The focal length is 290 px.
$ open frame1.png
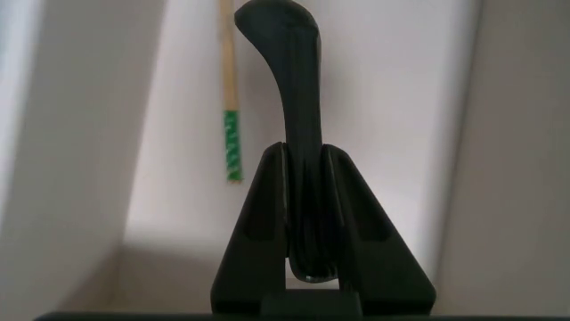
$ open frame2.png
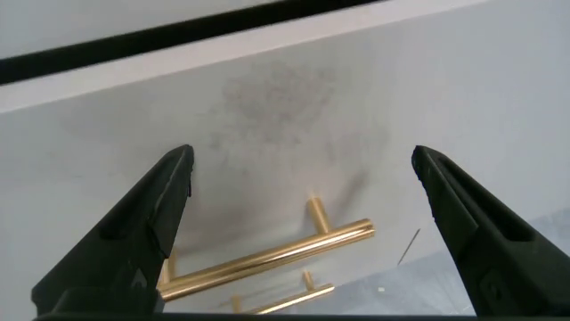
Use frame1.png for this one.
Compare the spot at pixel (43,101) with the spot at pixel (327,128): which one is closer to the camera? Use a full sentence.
Of the spot at pixel (43,101) and the spot at pixel (327,128), nearest the camera position is the spot at pixel (43,101).
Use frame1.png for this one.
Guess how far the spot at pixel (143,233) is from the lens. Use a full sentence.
The estimated depth of the spot at pixel (143,233) from the camera is 32 cm.
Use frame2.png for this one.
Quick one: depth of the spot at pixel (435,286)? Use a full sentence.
Seen from the camera, the spot at pixel (435,286) lies at a depth of 56 cm.
